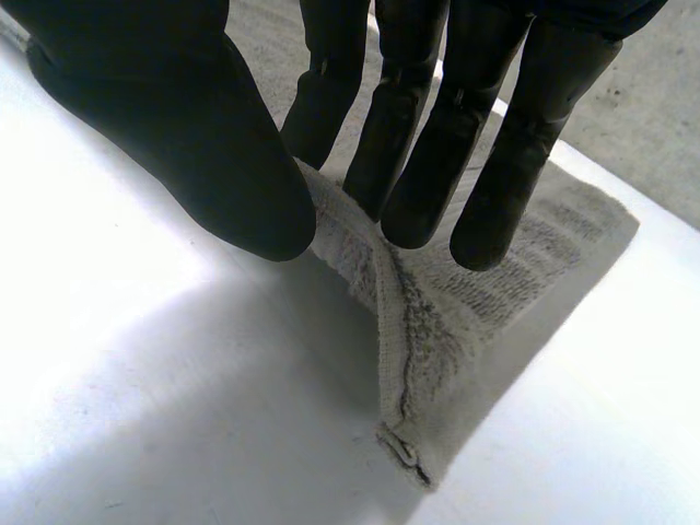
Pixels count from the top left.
Query: Depth to the surface at (657, 183), please.
A. 0.515 metres
B. 0.305 metres
Result: A
Query: Depth to the surface at (636, 141), please.
A. 0.519 metres
B. 0.057 metres
C. 0.119 metres
D. 0.249 metres
Result: A
Query: Depth to the surface at (596, 88), please.
A. 0.529 metres
B. 0.265 metres
Result: A
Query: Depth to the surface at (648, 222), please.
A. 1.800 metres
B. 0.468 metres
C. 0.918 metres
Result: B
